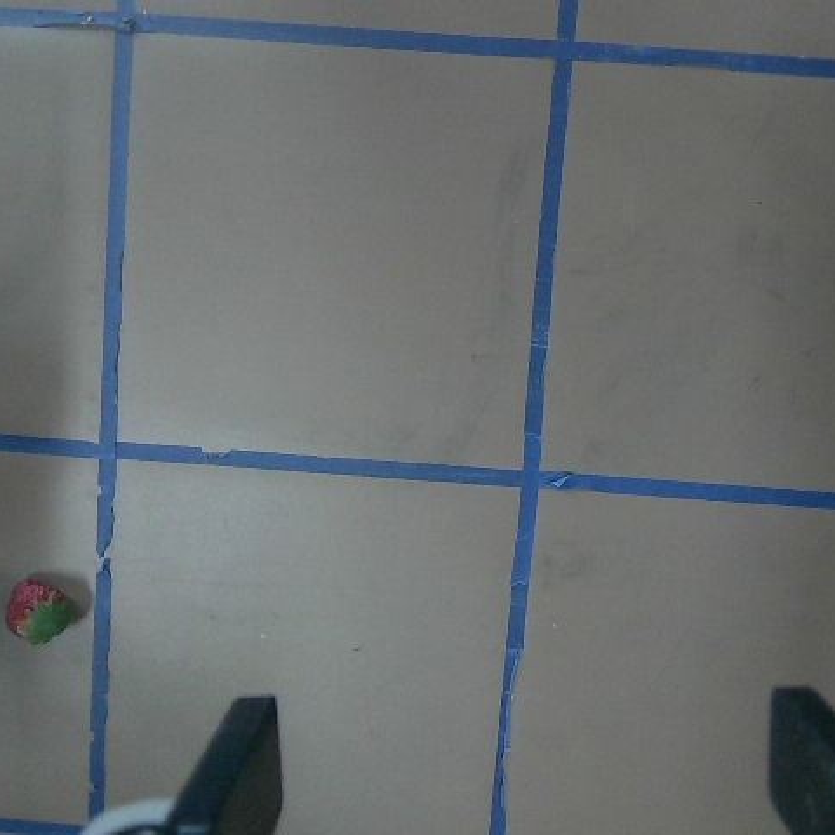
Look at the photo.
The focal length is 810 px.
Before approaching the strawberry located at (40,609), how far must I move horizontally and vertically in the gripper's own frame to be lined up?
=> The gripper should go 9.8in to the left and 3.1in down.
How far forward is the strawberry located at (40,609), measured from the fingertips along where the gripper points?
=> Around 11.2in forward.
